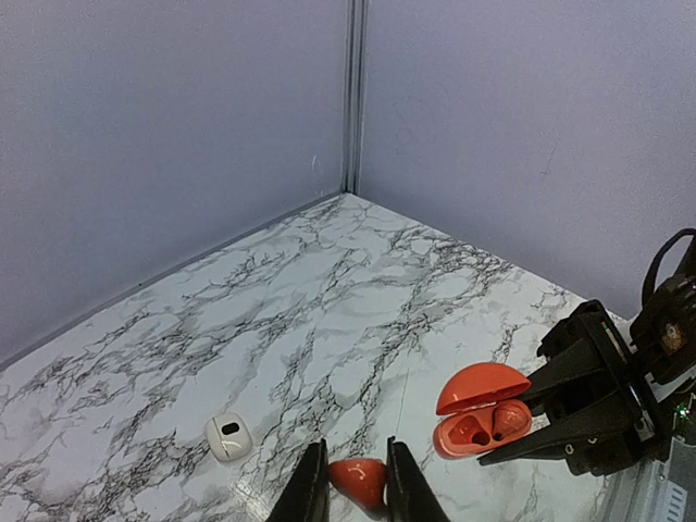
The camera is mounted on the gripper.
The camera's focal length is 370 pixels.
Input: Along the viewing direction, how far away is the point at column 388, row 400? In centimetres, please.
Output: Somewhere near 41.0 cm.
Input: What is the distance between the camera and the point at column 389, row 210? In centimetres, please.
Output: Approximately 79.6 cm.
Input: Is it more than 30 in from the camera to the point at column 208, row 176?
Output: No.
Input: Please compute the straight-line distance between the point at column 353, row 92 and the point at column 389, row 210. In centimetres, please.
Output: approx 28.3 cm
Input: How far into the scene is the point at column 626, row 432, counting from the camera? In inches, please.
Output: Its depth is about 6.0 in.
